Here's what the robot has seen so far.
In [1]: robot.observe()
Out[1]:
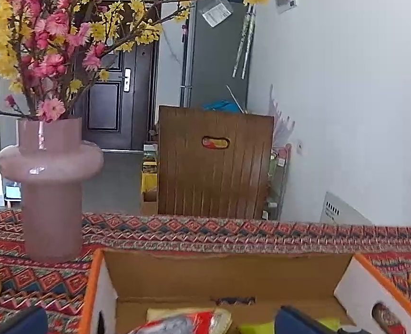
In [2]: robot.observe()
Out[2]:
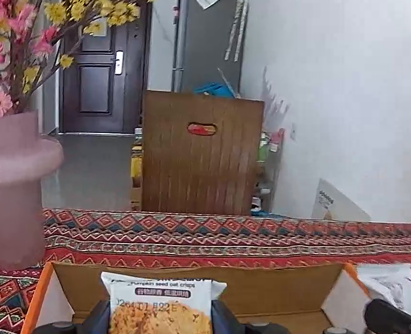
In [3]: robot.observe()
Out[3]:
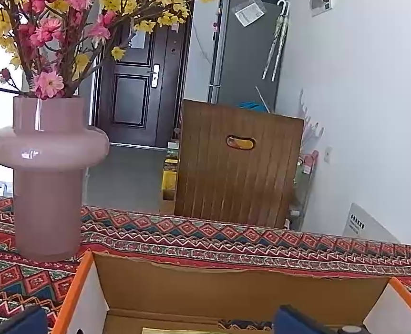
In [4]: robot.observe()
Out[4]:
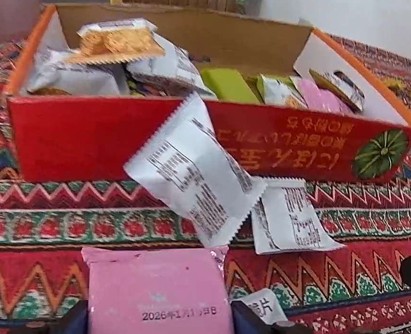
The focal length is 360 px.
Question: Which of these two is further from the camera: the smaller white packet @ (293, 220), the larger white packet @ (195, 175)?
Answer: I'd go with the smaller white packet.

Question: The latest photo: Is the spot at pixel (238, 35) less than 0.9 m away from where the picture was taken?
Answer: Yes.

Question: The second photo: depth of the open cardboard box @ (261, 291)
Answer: Roughly 0.36 m.

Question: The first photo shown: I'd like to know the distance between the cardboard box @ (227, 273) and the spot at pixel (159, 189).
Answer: Looks like 0.83 m.

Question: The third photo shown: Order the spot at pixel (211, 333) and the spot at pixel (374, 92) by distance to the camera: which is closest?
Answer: The spot at pixel (211, 333), it seems.

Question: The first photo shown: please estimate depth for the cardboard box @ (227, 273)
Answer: It's 0.40 m away.

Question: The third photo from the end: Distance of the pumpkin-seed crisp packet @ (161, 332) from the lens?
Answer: The depth is 0.12 m.

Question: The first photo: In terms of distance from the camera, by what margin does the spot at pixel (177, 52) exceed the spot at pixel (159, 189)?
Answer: Depth difference is 3.14 m.

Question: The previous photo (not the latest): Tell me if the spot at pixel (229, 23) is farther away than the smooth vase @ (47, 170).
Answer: Yes.

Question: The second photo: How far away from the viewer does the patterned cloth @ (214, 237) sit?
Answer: The camera is 0.56 m from the patterned cloth @ (214, 237).

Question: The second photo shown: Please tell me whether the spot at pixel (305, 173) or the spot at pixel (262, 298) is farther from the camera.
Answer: The spot at pixel (305, 173).

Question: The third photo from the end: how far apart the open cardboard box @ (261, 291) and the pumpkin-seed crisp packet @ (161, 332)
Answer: Somewhere around 0.27 m.

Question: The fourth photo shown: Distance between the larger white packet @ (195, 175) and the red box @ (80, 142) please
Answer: 0.08 m

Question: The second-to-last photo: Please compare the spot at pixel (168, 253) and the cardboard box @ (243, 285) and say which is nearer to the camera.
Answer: It looks like the cardboard box @ (243, 285) is nearer.

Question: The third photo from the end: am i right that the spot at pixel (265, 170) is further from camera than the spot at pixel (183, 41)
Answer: No.

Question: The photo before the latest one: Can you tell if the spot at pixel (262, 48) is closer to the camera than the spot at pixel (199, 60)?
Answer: Yes.

